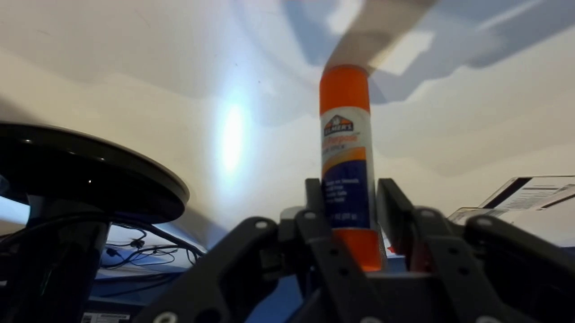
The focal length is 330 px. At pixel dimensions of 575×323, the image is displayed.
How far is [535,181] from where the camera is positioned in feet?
0.981

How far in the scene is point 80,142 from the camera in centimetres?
24.1

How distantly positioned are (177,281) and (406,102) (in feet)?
0.555

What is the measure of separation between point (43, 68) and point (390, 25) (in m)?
0.188

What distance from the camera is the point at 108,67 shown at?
7.21 inches

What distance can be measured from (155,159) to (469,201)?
313mm

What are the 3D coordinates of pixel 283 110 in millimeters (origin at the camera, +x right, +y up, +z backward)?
(-4, 35, -214)

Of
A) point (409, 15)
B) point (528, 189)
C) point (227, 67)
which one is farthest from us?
point (528, 189)

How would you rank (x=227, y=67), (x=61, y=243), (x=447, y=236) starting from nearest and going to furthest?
(x=447, y=236) → (x=227, y=67) → (x=61, y=243)

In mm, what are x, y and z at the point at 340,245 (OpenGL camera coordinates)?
(15, -25, -100)

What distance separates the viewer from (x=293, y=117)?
0.220 meters

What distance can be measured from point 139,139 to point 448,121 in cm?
22.2

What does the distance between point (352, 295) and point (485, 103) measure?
0.179m

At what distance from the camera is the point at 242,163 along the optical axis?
281 mm

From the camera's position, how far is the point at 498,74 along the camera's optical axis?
18.1cm

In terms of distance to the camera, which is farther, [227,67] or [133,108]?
[133,108]

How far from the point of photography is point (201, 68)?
0.182 metres

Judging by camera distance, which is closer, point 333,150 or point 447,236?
point 447,236

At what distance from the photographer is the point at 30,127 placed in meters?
0.232

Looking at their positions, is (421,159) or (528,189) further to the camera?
(528,189)

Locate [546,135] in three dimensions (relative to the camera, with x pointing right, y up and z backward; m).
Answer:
(0.182, 0.020, -0.233)

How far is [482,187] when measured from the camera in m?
0.316

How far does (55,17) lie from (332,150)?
0.146 metres
